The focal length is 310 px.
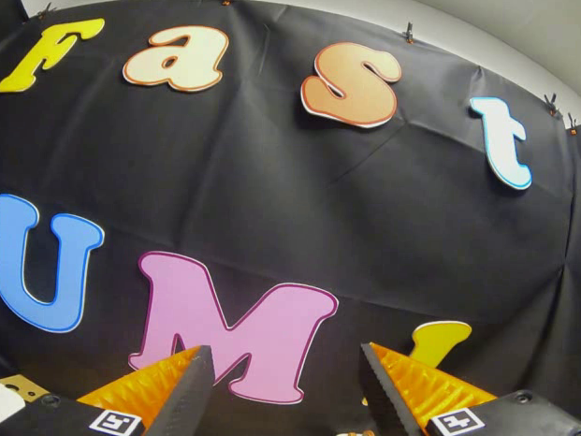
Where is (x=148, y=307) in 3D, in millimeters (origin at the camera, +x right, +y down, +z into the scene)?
(-263, 189, 487)

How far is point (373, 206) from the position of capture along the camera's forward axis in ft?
1.79

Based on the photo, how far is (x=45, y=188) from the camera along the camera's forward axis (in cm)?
45.1

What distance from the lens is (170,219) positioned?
50.8cm

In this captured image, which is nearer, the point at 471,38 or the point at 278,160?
the point at 278,160

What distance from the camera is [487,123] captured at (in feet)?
1.98

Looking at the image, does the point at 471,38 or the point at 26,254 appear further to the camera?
the point at 471,38

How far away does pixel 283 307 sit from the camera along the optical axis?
20.03 inches

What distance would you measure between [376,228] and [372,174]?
118 millimetres

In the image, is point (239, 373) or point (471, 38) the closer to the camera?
point (239, 373)

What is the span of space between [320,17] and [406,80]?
342 millimetres

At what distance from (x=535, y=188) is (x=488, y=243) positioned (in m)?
0.25

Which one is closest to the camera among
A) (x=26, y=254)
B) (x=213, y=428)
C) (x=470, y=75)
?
(x=26, y=254)

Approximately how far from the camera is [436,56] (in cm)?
67.9

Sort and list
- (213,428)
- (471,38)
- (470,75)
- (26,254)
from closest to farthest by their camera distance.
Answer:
(26,254) → (213,428) → (470,75) → (471,38)

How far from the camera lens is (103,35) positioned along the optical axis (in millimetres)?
502

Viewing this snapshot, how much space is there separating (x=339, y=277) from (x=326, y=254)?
52mm

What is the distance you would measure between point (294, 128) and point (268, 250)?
10.72 inches

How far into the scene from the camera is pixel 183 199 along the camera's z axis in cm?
51.5

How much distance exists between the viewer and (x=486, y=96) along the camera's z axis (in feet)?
2.12

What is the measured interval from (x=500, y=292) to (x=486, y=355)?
0.19 m

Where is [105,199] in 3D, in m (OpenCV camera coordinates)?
(-0.355, -0.040, 0.493)

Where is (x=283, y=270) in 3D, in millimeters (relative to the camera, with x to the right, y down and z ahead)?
(-13, 106, 517)
